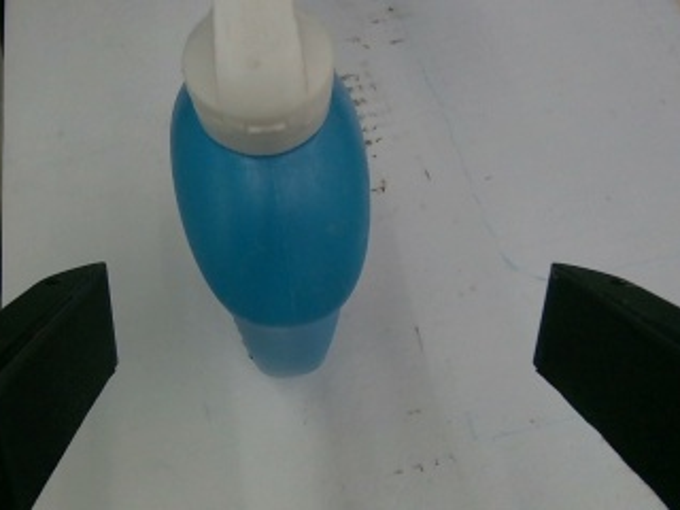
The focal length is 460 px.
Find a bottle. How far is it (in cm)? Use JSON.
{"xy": [270, 181], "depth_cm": 10.8}
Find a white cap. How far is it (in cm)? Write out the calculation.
Location: (258, 47)
Endpoints: (185, 77), (332, 77)
Size in the image = 332 − 185 = 147 px
True size ≈ 3.1 cm
Distance from the camera = focal length × true size ÷ size in the image = 460 × 3.1 ÷ 147 = 9.7 cm
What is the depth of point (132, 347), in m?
0.268
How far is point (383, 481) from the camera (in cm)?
23.9
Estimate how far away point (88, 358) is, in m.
0.083
